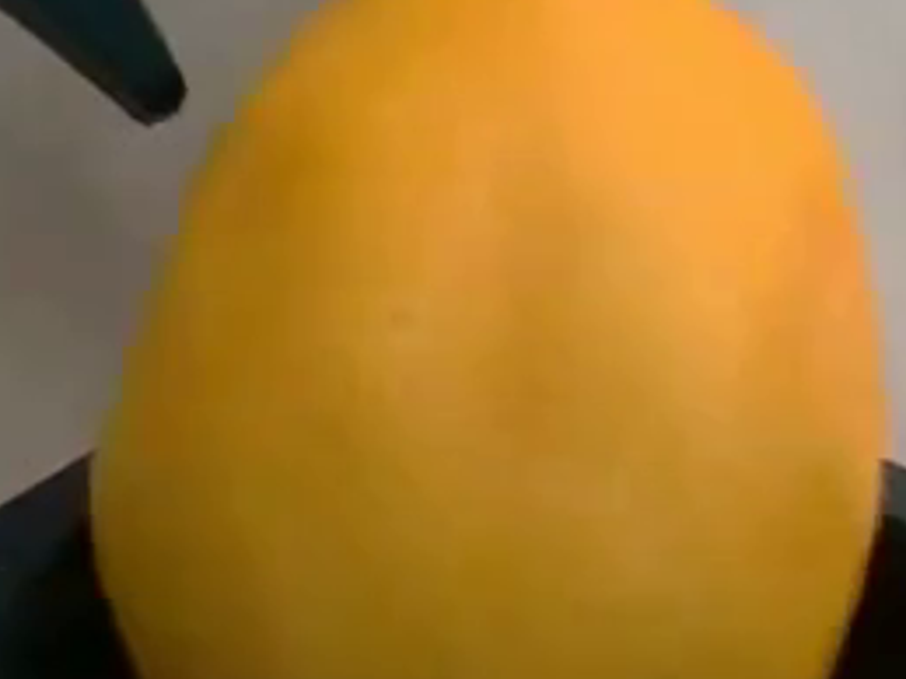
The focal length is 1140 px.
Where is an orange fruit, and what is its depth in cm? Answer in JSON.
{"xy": [494, 411], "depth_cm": 6.9}
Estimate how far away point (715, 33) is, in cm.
8.2
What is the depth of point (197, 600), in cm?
7.4
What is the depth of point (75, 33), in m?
0.093
